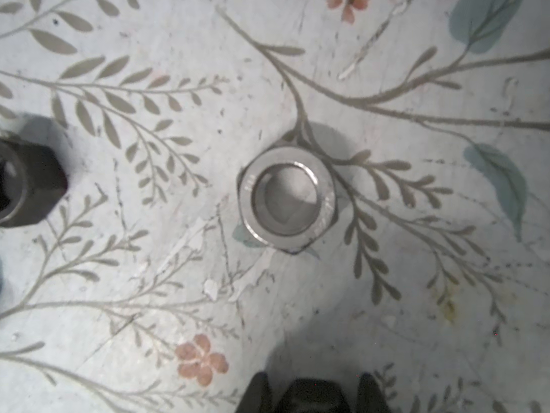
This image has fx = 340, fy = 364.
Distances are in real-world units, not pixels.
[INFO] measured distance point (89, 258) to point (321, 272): 6.5 cm
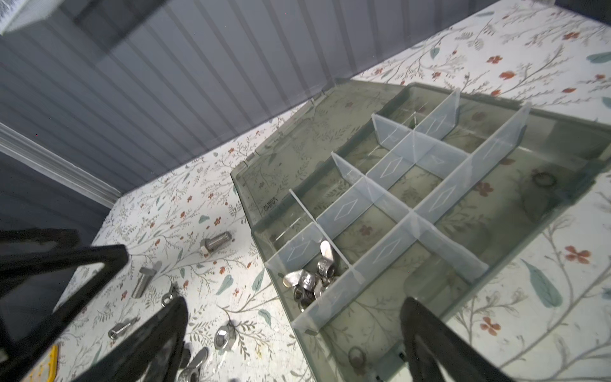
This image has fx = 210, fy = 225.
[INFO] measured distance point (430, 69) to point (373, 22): 15.0 cm
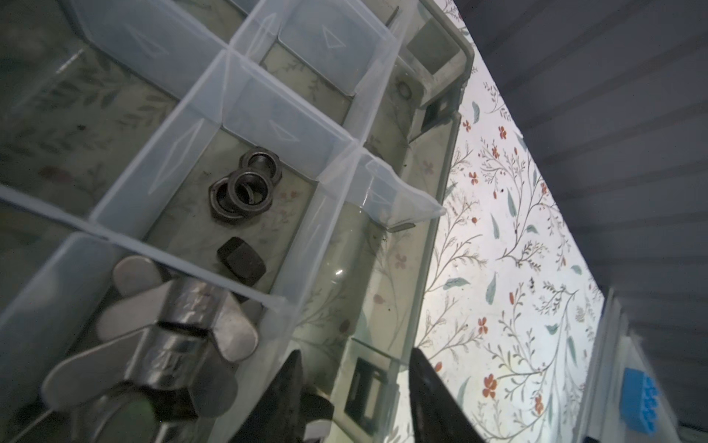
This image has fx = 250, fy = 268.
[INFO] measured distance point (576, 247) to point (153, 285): 46.2 cm
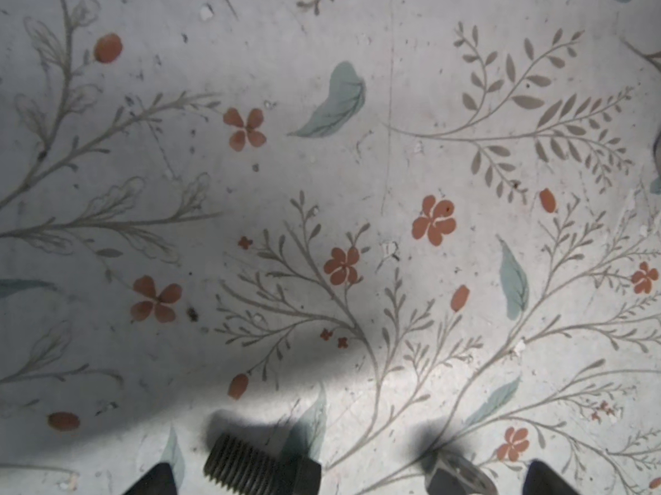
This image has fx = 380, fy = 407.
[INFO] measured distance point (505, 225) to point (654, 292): 8.4 cm
